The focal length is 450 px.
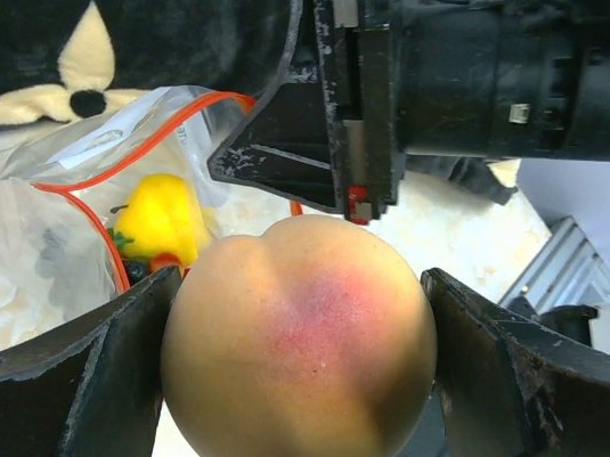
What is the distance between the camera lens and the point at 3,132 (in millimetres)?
379

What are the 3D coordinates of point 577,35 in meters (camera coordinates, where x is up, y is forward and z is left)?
(0.060, 0.138, -0.085)

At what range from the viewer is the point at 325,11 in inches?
5.77

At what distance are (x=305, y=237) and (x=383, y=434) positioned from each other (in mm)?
51

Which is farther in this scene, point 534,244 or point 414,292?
point 534,244

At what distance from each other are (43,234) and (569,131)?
15.01 inches

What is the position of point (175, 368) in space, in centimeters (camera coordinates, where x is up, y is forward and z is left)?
(-3.4, 10.8, 3.2)

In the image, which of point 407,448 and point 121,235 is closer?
point 121,235

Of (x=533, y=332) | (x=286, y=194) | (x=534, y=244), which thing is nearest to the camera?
(x=533, y=332)

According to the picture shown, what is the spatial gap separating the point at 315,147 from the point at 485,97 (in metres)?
0.073

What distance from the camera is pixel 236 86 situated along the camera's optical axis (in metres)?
0.404

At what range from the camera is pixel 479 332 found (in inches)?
3.96

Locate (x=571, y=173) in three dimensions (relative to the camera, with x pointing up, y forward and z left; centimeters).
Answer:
(8.5, 69.2, -41.6)

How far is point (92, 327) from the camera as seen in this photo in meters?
0.094

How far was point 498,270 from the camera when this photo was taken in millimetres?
611

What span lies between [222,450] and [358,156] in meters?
0.111

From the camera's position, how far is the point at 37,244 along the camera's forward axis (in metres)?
0.365

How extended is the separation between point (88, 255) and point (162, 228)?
0.092 metres

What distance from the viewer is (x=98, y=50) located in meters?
0.336

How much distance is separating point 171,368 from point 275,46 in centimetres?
33.3

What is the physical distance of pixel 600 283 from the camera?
2.301ft

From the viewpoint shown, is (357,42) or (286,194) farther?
(286,194)

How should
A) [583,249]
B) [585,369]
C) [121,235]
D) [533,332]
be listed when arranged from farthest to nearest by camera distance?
[583,249]
[121,235]
[533,332]
[585,369]
